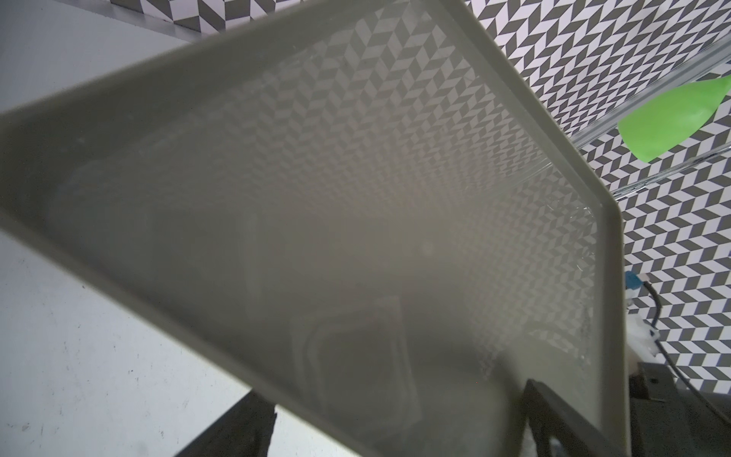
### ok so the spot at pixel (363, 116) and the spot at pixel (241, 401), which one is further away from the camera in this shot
spot at pixel (363, 116)

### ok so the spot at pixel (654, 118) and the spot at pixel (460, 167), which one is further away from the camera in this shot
spot at pixel (654, 118)

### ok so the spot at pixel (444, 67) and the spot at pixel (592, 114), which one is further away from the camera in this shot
spot at pixel (592, 114)

